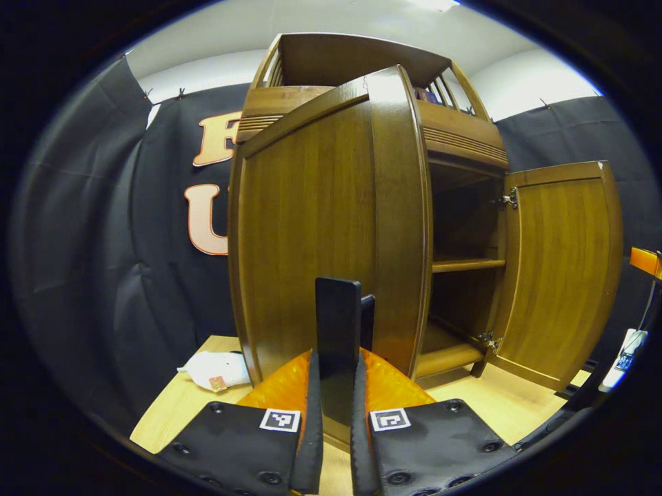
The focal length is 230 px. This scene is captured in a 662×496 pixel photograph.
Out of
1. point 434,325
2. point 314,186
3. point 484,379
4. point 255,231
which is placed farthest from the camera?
point 434,325

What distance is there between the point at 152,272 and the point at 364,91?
1.020m

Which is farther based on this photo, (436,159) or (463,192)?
(463,192)

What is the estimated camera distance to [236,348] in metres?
0.711

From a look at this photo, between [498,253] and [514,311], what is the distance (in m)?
0.158

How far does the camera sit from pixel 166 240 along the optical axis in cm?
78.4

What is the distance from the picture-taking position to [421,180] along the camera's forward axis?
11.6 centimetres

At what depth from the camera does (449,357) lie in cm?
44.9

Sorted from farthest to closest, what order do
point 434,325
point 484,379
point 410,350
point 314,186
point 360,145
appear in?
point 434,325
point 484,379
point 314,186
point 360,145
point 410,350

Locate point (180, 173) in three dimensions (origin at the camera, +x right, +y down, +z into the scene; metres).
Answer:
(-0.663, -0.377, 0.754)

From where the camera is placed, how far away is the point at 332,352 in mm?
111

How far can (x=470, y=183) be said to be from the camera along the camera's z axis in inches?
19.32

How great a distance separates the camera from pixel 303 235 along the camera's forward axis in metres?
0.216

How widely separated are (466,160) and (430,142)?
3.60 inches

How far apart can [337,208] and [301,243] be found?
6.1cm

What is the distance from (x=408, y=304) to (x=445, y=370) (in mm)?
469

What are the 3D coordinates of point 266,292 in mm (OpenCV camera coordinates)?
(-86, 67, 280)

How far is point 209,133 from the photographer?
0.755 meters

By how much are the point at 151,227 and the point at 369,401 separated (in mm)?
1042

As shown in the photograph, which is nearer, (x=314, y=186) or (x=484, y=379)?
(x=314, y=186)

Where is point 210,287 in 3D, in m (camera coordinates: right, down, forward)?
(-0.520, 0.191, 0.838)

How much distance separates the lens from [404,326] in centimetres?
12.6

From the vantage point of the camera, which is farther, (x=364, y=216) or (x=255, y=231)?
(x=255, y=231)
